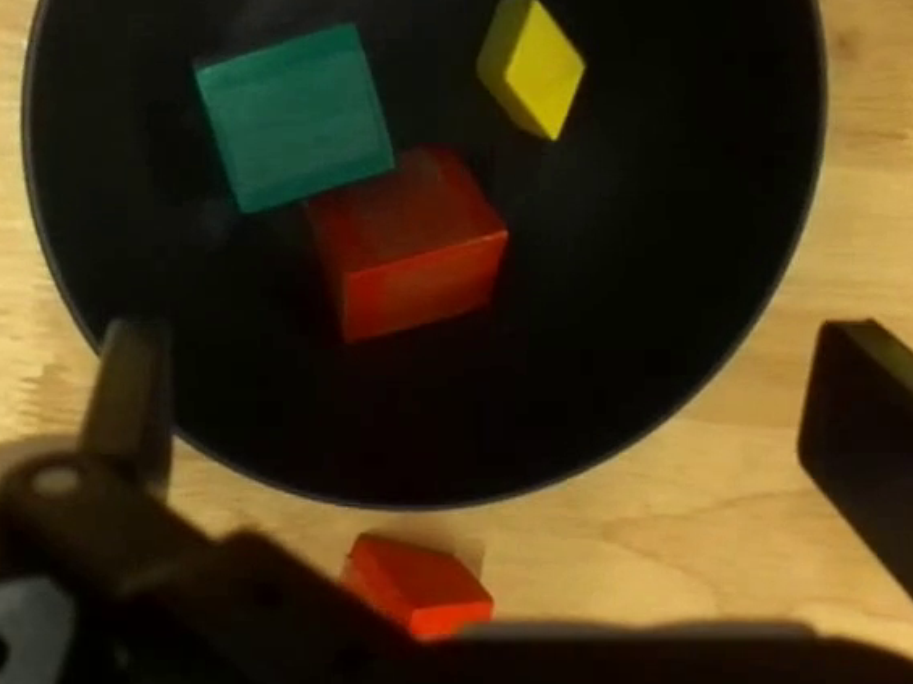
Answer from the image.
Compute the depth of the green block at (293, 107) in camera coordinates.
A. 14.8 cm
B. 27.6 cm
B
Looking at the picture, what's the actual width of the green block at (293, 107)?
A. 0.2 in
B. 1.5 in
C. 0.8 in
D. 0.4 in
B
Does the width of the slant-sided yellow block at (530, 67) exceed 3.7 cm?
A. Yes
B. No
B
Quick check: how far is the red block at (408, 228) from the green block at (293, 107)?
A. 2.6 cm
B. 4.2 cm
B
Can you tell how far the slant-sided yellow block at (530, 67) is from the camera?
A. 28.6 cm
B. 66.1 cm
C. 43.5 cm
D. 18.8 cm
A
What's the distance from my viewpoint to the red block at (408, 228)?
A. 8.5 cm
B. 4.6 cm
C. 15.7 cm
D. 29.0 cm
D
